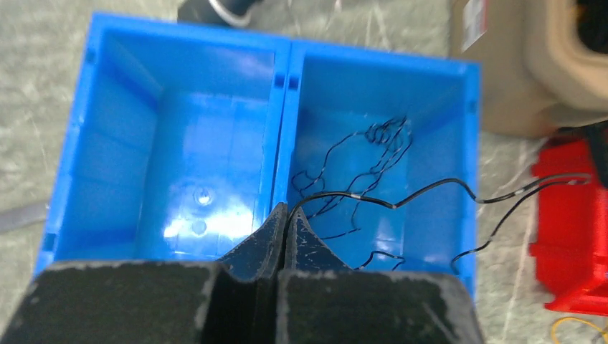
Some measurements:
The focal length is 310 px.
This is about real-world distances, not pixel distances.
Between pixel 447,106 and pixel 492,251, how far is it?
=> 18.2 cm
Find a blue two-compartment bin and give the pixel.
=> 283,86
